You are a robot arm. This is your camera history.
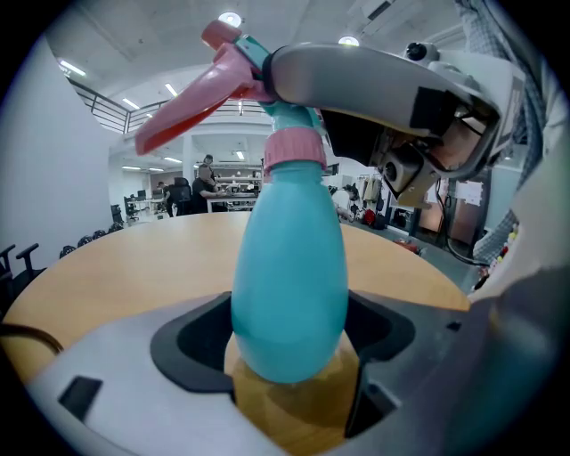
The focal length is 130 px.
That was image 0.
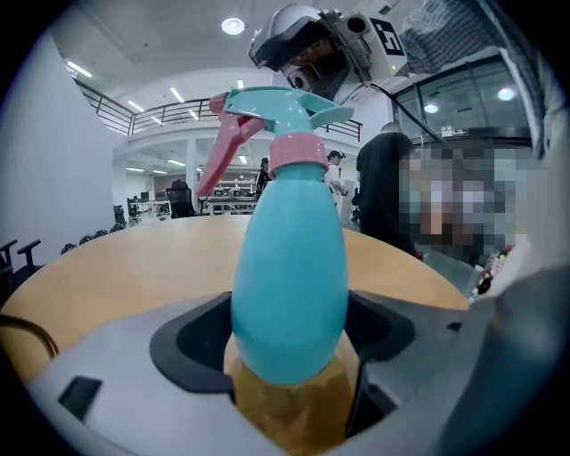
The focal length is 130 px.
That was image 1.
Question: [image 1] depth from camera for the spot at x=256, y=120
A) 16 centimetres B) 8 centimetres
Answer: B

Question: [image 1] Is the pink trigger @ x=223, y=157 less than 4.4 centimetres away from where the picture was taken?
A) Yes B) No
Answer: B

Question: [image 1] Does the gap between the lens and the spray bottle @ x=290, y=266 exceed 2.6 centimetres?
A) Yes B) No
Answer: A

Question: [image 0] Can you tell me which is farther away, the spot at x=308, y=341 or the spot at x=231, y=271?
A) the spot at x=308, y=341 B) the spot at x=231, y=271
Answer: B

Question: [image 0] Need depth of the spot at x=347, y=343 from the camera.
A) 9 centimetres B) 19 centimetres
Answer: A

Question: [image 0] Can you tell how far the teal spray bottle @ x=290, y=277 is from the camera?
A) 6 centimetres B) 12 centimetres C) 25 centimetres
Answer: A

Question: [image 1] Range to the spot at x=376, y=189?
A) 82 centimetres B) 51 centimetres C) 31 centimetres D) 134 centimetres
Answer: B

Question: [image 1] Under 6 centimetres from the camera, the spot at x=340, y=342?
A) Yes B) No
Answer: B

